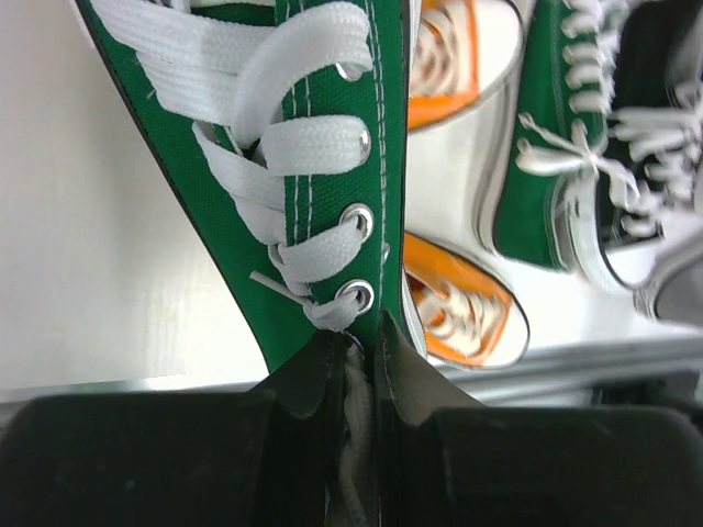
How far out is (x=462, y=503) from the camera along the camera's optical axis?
3.5cm

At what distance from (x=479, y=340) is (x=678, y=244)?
1.070 feet

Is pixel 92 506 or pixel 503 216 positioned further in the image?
pixel 503 216

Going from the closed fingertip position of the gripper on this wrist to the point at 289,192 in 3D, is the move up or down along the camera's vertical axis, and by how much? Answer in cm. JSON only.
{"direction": "up", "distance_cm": 3.5}

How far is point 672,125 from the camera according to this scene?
0.319 meters

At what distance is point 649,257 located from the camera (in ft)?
1.310

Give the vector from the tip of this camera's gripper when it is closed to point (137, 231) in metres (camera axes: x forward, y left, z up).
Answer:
(0.109, 0.134, 0.039)

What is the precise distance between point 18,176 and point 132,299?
0.295 feet

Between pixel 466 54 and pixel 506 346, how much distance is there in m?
0.222

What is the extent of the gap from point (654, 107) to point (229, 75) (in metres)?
0.372

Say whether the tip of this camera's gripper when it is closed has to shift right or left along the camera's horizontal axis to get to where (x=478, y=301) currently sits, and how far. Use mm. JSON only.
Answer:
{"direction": "right", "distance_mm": 89}

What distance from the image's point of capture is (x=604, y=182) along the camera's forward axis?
0.370 metres

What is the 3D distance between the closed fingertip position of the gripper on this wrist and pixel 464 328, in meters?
0.176

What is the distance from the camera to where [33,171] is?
0.230 metres

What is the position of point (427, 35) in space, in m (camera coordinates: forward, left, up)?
(0.238, -0.040, 0.128)

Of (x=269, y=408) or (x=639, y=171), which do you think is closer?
(x=269, y=408)

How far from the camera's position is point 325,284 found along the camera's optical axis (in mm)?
107

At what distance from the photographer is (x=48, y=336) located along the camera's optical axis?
0.255m

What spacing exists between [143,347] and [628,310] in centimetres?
49.0

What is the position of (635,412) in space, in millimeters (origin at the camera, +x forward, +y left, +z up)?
(33, -22, -12)

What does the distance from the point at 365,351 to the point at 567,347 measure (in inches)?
16.30

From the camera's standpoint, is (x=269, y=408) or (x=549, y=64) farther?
(x=549, y=64)

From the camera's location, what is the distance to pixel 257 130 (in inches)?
3.57

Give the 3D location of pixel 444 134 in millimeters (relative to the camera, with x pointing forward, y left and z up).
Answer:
(325, -66, 98)

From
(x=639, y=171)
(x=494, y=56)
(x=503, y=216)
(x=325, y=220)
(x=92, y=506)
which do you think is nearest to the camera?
(x=92, y=506)

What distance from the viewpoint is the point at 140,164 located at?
0.249m

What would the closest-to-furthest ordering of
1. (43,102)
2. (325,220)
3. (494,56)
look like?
(325,220)
(43,102)
(494,56)
